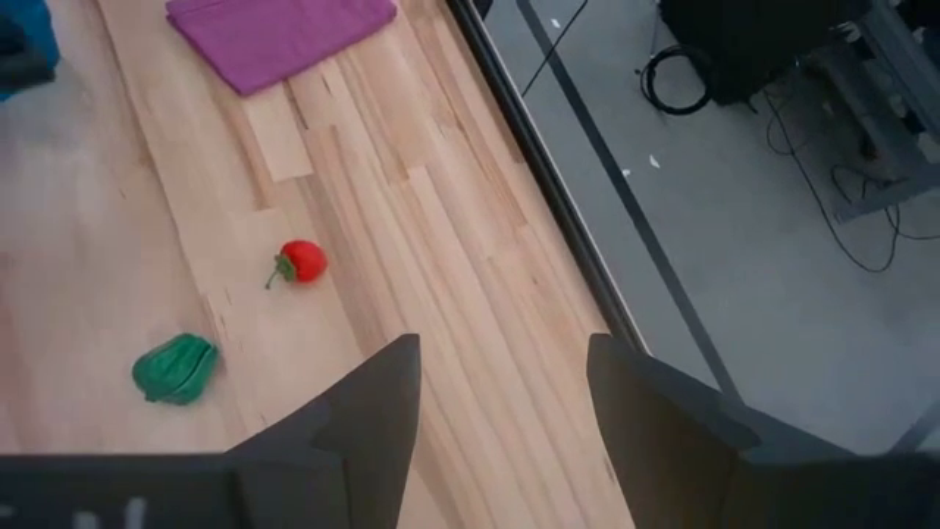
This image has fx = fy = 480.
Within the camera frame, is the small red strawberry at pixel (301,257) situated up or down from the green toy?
up

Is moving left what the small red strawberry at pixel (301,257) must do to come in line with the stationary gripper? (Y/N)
N

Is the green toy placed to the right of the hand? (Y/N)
N

